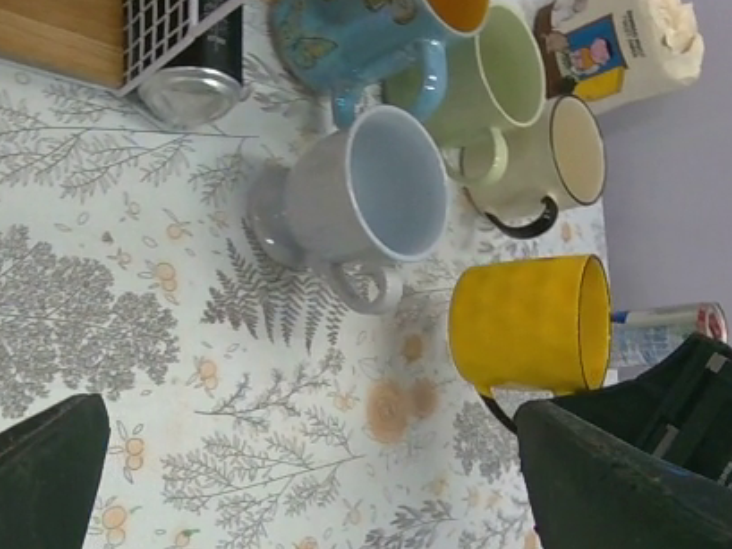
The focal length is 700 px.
If someone slid the yellow mug at [528, 319] over to the black can at [197, 86], would it travel up or down in the frame?
up
To get the black can at [197, 86] over to the yellow mug at [528, 319], would it have to go right or left in the image?
right
Can you tell me if the yellow mug at [528, 319] is too wide for a gripper that opens to 5 centimeters? Yes or no?
Yes
